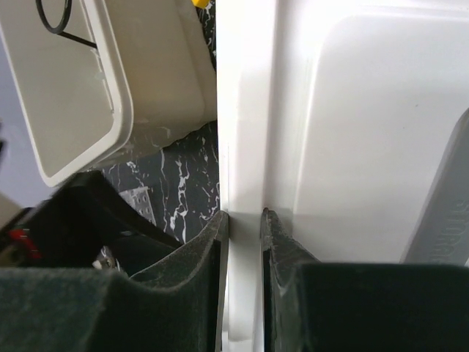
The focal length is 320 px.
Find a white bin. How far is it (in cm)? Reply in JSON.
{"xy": [116, 99], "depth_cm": 24.2}
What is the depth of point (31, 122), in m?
0.369
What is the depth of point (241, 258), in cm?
15.4
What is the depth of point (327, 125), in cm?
12.7
